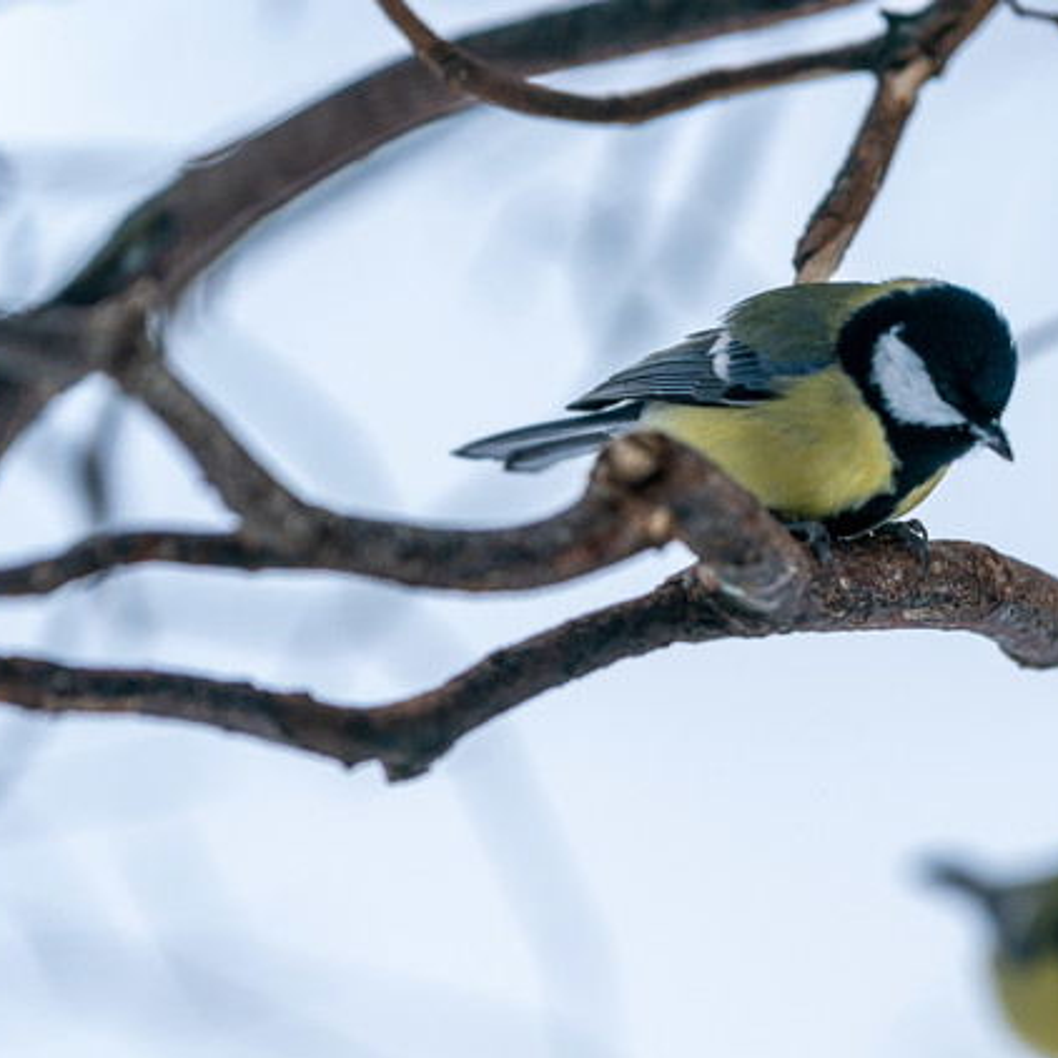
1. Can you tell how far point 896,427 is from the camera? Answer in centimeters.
around 55.3 centimeters
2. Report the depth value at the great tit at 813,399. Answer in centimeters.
around 55.2 centimeters
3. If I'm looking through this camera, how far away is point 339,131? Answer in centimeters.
around 56.0 centimeters
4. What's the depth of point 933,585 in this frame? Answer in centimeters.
around 50.8 centimeters
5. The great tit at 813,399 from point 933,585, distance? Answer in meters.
around 0.063 meters
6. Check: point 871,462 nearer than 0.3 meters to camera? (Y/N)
N
